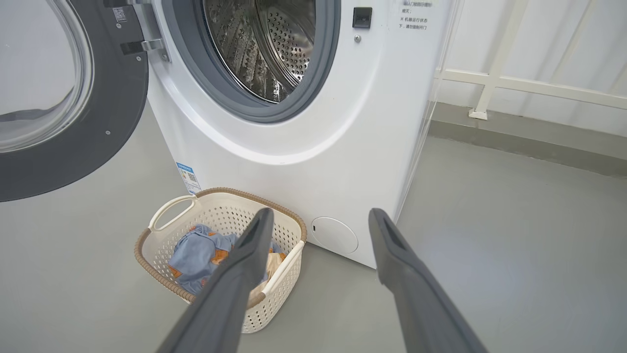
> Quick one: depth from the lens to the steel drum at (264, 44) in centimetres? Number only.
65.0
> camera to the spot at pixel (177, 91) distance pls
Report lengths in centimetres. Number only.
49.7
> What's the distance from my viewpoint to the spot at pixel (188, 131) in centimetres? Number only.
53.2
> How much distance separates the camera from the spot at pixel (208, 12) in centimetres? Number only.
46.2
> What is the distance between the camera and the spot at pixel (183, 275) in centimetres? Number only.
43.3
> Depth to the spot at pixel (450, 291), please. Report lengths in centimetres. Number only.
47.6
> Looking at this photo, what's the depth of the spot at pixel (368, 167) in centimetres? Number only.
36.4
